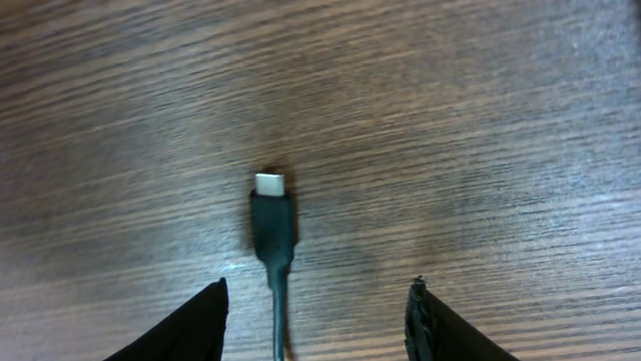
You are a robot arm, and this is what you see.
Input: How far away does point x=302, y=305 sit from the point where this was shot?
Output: 11.3 centimeters.
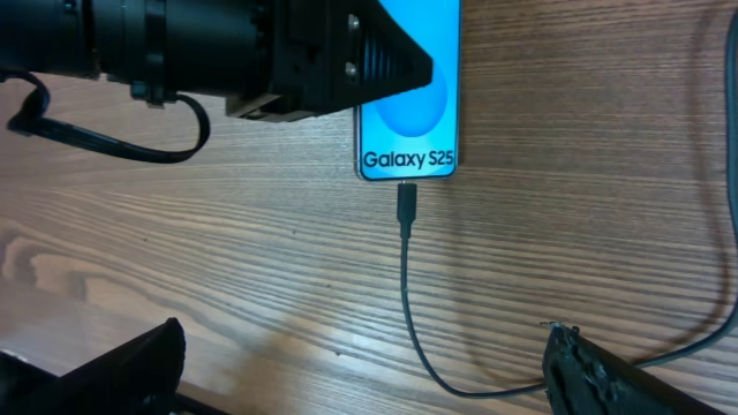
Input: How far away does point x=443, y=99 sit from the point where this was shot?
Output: 22.8 centimeters.
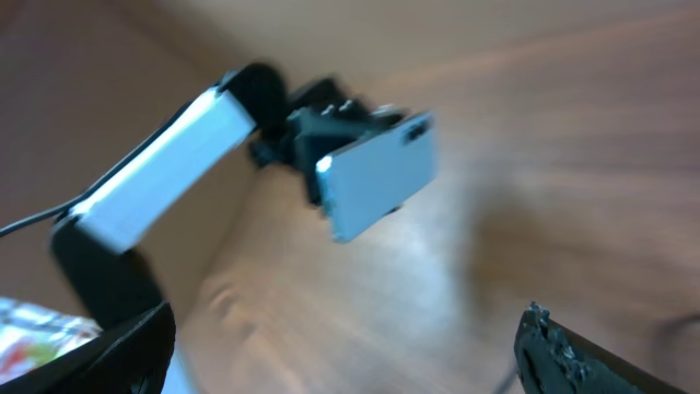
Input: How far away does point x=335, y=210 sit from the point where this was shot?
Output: 26.6 centimeters.
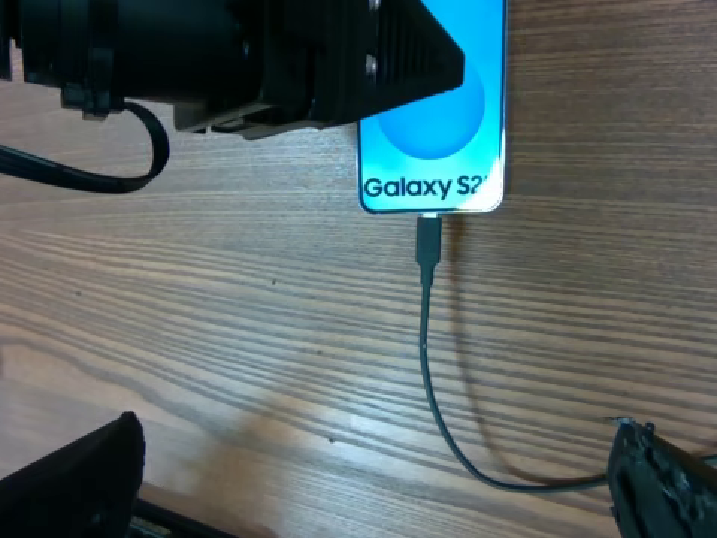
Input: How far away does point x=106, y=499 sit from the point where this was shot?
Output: 8.5 centimeters.
